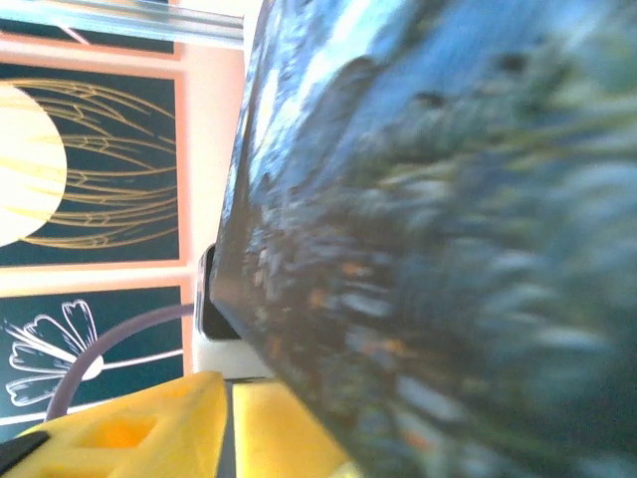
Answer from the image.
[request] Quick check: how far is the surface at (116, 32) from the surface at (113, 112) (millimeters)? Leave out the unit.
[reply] 129
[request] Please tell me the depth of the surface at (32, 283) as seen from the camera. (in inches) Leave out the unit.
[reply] 22.7
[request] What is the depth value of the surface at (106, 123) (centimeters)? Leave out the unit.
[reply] 62.5
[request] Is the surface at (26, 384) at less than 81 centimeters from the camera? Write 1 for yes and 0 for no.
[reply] 1
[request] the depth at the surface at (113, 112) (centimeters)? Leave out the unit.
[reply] 62.9
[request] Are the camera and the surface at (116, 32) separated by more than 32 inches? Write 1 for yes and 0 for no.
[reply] 0
